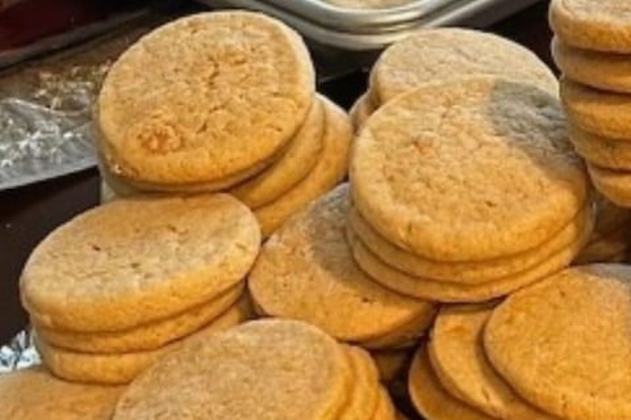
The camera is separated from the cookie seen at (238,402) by seventy-four centimetres.
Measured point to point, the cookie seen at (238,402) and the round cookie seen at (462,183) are ten centimetres apart.
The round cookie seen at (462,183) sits seventy-six centimetres from the camera.
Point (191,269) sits seventy-seven centimetres from the camera.
